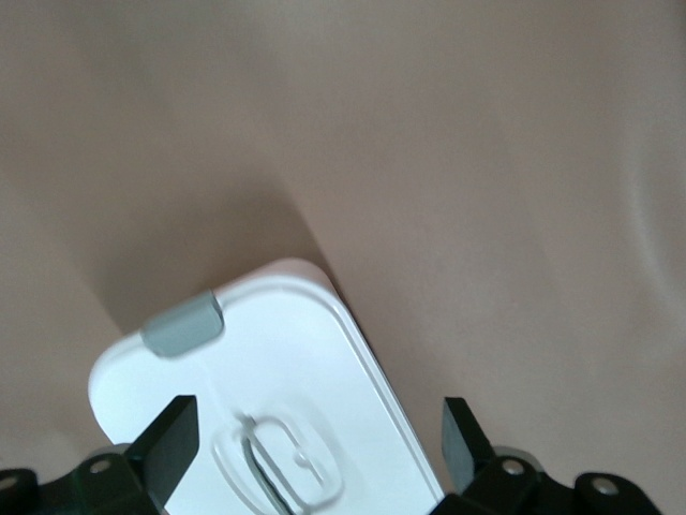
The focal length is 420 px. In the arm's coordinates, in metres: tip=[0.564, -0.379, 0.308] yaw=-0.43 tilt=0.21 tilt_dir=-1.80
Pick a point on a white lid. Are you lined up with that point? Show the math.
White lid: pixel (268, 397)
Spot straight below the gripper: (324, 237)
Error right in the picture: about -0.048 m
Error up in the picture: about -0.098 m
Picture right, in the arm's axes = (cos(yaw), sin(yaw)) = (cos(-0.43), sin(-0.43)) = (0.909, -0.417)
Picture up, in the arm's axes = (-sin(yaw), cos(yaw)) = (0.417, 0.909)
Move = error right * picture right + error up * picture up = -0.048 * (0.909, -0.417) + (-0.098) * (0.417, 0.909) = (-0.084, -0.069) m
New position = tip + move = (0.564, -0.379) + (-0.084, -0.069) = (0.480, -0.448) m
Length of the move = sqrt((-0.084)^2 + (-0.069)^2) = 0.109 m
Lined up (within 0.02 m)? 0.109 >= 0.02, so no
